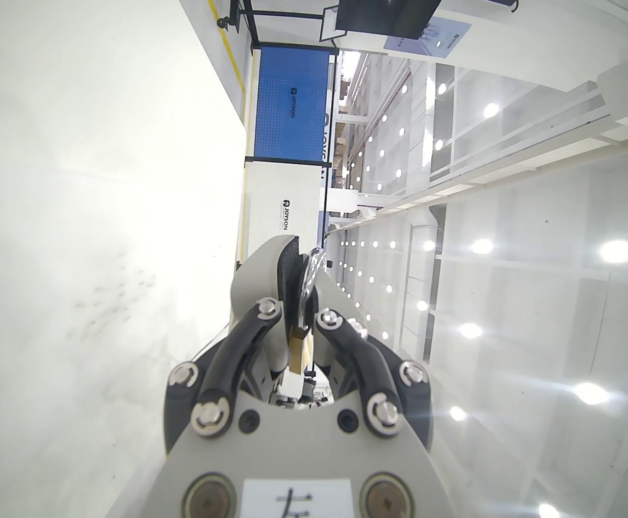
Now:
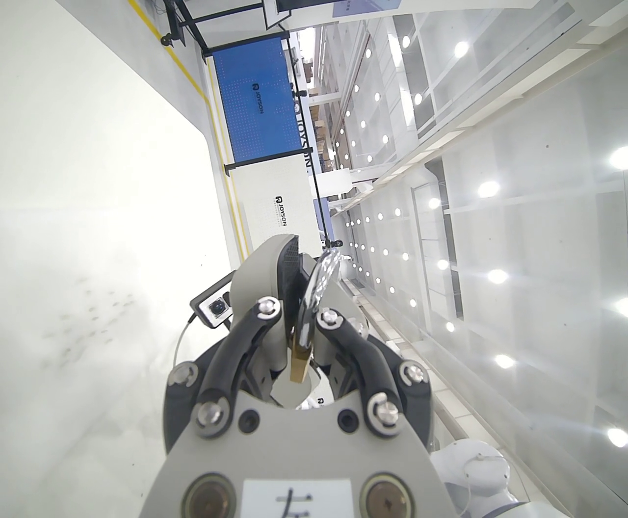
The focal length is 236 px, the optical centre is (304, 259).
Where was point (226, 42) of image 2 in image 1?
[278, 41]
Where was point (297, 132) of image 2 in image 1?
[320, 144]
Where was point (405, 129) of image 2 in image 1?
[420, 169]
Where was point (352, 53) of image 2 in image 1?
[389, 84]
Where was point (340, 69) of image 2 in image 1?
[374, 96]
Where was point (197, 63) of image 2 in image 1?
[244, 52]
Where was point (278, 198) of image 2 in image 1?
[286, 202]
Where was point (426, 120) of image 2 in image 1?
[441, 166]
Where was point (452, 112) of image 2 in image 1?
[467, 166]
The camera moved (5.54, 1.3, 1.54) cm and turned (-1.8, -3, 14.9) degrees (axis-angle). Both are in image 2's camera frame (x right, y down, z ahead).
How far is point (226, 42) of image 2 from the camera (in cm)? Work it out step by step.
Same point in image 1: (278, 41)
Lens distortion: too large to triangulate
Estimated depth ~ 275.9 cm
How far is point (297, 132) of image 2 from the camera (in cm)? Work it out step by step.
Same point in image 1: (320, 144)
Lens distortion: small
With the camera's turn undone = (320, 144) rotated by (1.8, 3, -14.9) degrees = (301, 133)
Shift in x = 301 - 297 = 4 px, too small to triangulate
Estimated depth ~ 298.7 cm
